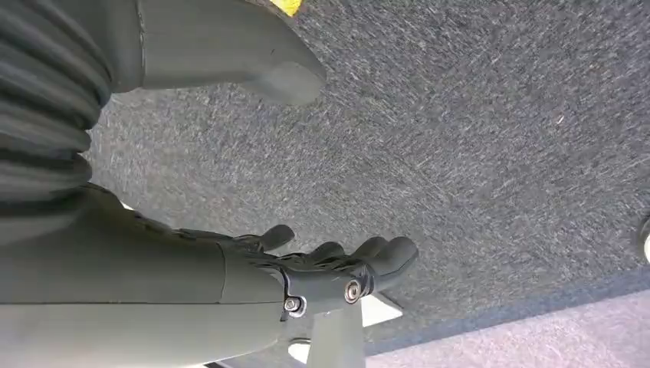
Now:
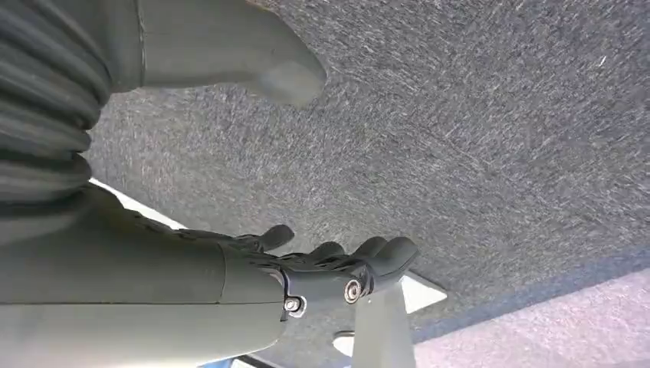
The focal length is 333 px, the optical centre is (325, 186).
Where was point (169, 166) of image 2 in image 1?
[141, 159]
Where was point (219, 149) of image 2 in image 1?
[195, 149]
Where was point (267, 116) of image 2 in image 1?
[247, 124]
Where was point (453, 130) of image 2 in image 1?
[424, 162]
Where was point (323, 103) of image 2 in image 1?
[305, 120]
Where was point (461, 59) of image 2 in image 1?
[438, 98]
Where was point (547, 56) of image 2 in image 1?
[515, 107]
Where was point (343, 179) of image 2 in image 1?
[315, 194]
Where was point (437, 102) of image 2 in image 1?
[412, 134]
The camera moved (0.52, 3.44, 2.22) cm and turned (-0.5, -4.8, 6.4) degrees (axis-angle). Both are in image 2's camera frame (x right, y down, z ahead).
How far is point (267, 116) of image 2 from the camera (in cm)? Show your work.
In image 1: (247, 124)
Lens distortion: small
With the camera's turn undone = (247, 124) rotated by (0.5, 4.8, -6.4) degrees = (269, 129)
Shift in y = 129 - 116 = 13 px
Pixels from centre = 129 - 186 = -57 px
Depth = (focal length · move down - pixels from centre · move ahead) / shift = (333 · 3.44 - (-57) · 2.22) / 13 = (1145.52 - (-126.54)) / 13 = 1272.06 / 13 = 97.9 cm
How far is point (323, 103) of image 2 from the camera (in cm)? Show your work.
In image 1: (305, 120)
Lens distortion: small
With the camera's turn undone = (305, 120) rotated by (0.5, 4.8, -6.4) degrees = (325, 118)
Shift in y = 118 - 103 = 15 px
Pixels from centre = 118 - 186 = -68 px
Depth = (focal length · move down - pixels from centre · move ahead) / shift = (333 · 3.44 - (-68) · 2.22) / 15 = (1145.52 - (-150.96)) / 15 = 1296.48 / 15 = 86.4 cm
